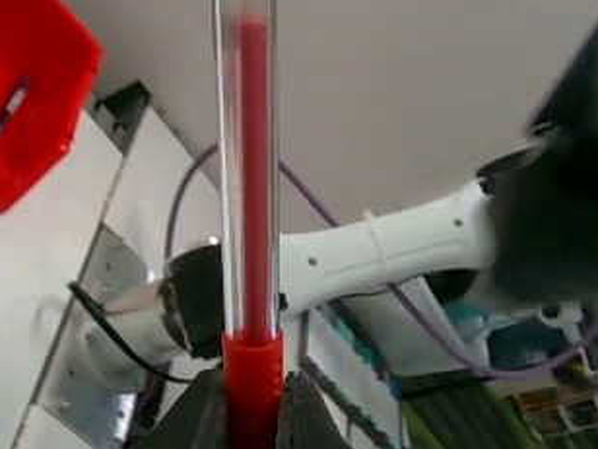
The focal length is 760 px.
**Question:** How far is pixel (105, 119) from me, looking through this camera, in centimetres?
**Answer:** 81.0 cm or so.

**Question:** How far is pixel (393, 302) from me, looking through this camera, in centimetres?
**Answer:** 108.5 cm or so.

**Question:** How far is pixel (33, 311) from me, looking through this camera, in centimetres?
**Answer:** 58.4 cm or so.

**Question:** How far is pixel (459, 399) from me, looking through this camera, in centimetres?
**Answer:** 402.3 cm or so.

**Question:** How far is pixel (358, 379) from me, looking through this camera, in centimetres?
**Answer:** 106.2 cm or so.

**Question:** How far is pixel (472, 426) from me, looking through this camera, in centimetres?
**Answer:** 405.1 cm or so.

